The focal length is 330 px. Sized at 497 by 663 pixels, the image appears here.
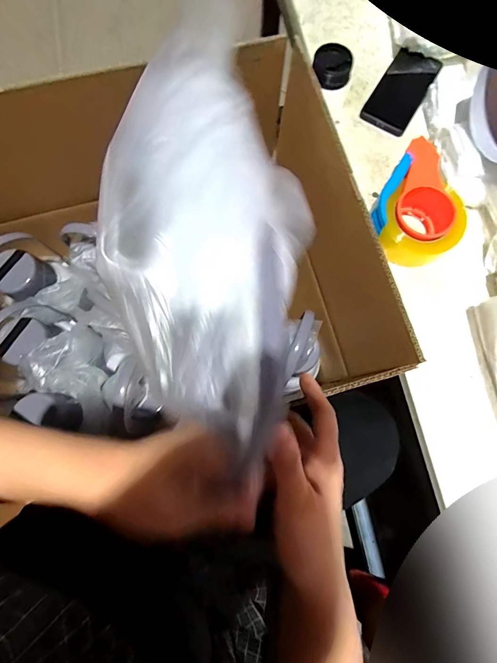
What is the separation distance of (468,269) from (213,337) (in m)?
0.449

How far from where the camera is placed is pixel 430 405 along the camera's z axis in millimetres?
505

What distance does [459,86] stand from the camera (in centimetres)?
51.2

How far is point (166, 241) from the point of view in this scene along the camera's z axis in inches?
11.13

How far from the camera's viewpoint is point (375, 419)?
432 millimetres

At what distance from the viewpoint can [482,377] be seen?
45.1cm

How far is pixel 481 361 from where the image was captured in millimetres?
455

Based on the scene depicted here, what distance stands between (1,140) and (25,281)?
253mm

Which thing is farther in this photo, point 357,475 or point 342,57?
point 342,57

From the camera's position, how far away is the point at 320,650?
0.229m

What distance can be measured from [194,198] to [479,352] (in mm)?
427

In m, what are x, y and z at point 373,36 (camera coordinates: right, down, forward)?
(0.224, -0.529, 0.596)

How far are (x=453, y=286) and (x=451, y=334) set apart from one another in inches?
2.87

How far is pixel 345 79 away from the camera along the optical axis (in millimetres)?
578

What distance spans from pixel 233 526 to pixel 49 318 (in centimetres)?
67.9

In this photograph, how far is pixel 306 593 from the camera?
0.741ft

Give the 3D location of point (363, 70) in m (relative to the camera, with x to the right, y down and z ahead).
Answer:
(0.201, -0.455, 0.579)

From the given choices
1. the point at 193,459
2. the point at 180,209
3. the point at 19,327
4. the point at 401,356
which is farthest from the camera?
the point at 19,327

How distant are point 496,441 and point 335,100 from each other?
58.2 cm

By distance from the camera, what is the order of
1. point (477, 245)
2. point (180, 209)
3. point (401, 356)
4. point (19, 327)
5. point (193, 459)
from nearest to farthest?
point (193, 459) → point (180, 209) → point (401, 356) → point (477, 245) → point (19, 327)

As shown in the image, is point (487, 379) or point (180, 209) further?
point (487, 379)

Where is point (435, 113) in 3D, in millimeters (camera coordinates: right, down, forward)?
(298, -347, 529)

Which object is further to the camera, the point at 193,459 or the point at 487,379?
the point at 487,379
